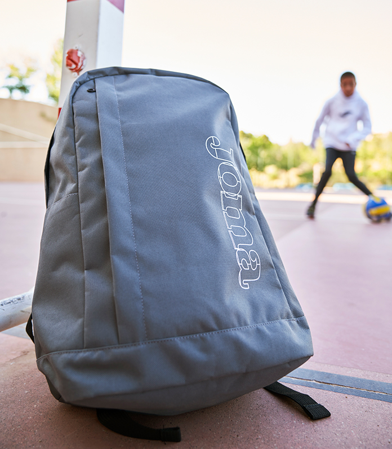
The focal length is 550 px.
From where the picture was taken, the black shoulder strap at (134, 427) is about 62.6 centimetres away.
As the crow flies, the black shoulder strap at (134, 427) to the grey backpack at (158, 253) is 20.1 centimetres.
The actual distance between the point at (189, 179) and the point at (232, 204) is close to 7.4 centimetres.
